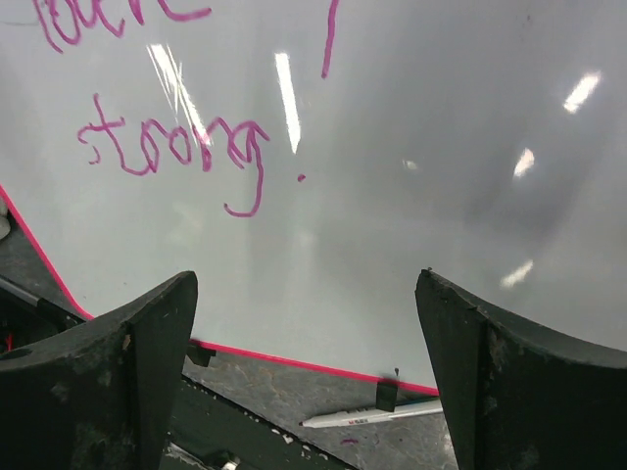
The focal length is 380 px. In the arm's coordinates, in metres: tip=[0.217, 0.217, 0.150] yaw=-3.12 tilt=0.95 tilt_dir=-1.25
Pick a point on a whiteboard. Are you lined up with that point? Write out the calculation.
Whiteboard: at (304, 152)
Going straight down, the gripper lands at: (349, 269)
Error right in the image ≈ -0.010 m
Error up in the image ≈ 0.056 m
Image right, in the arm's axes = (cos(yaw), sin(yaw)) = (cos(-3.12), sin(-3.12)) = (-1.000, -0.022)
Image up, in the arm's axes = (-sin(yaw), cos(yaw)) = (0.022, -1.000)
Move = error right · image right + error up · image up = -0.010 · (-1.000, -0.022) + 0.056 · (0.022, -1.000) = (0.011, -0.056) m
New position = tip + move = (0.217, 0.217) + (0.011, -0.056) = (0.228, 0.161) m
Distance to move = √(0.011² + (-0.056)²) = 0.057 m
Lined up (within 0.02 m)? 0.057 ≥ 0.02, so no
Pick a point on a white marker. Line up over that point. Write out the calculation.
White marker: at (418, 408)
Going straight down, the gripper lands at: (349, 269)
Error right in the image ≈ 0.028 m
Error up in the image ≈ -0.104 m
Image right, in the arm's axes = (cos(yaw), sin(yaw)) = (cos(-3.12), sin(-3.12)) = (-1.000, -0.022)
Image up, in the arm's axes = (-sin(yaw), cos(yaw)) = (0.022, -1.000)
Move = error right · image right + error up · image up = 0.028 · (-1.000, -0.022) + (-0.104) · (0.022, -1.000) = (-0.030, 0.103) m
New position = tip + move = (0.217, 0.217) + (-0.030, 0.103) = (0.187, 0.320) m
Distance to move = √((-0.030)² + 0.103²) = 0.107 m
Lined up before moving (within 0.02 m)? 0.107 ≥ 0.02, so no
